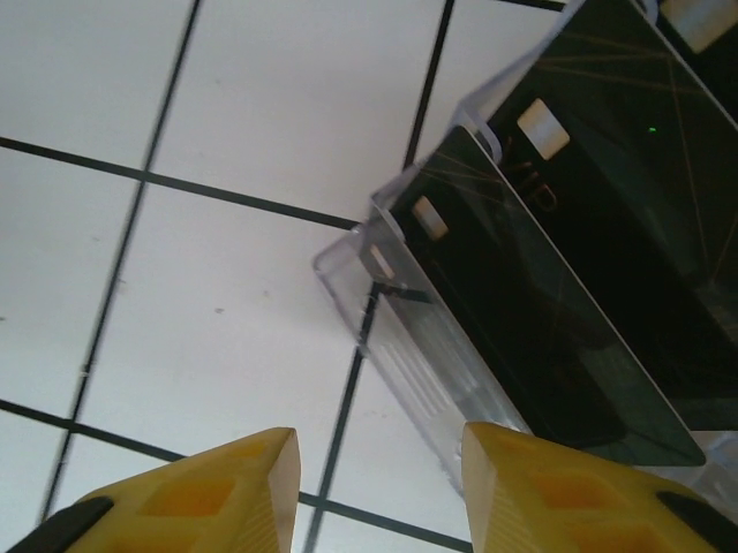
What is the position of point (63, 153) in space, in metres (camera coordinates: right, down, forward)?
(-0.123, -0.051, 0.182)

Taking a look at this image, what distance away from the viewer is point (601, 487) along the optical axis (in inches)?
2.61

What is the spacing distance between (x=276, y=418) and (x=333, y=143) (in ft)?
0.34

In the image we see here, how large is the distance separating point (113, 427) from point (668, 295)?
0.604 ft

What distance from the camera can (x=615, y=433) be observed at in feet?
0.35

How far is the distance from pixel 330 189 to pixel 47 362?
0.13m

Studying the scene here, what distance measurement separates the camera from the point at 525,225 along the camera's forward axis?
9.8 cm

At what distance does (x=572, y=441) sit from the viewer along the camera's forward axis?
120 millimetres

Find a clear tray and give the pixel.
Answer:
(393, 334)

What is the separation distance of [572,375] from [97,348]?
16.6cm

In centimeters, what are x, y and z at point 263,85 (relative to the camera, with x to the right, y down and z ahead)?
(-4.1, -7.7, 17.7)

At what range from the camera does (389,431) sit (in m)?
0.16

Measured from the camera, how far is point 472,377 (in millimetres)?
162

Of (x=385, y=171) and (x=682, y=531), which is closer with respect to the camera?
(x=682, y=531)

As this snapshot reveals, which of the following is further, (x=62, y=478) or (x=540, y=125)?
(x=62, y=478)

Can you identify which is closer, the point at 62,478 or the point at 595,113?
the point at 595,113

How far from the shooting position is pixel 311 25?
0.18 metres

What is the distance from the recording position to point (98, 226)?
0.18 metres
